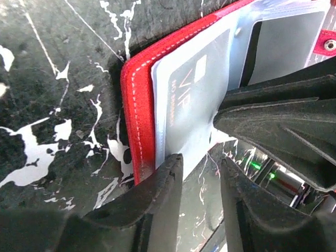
The remaining forward travel before the fingers are even with the grey credit card seen at (191, 96) is 1.5 cm.
The lateral offset of the grey credit card seen at (191, 96) from the gripper fingertips is 0.4 cm to the left.
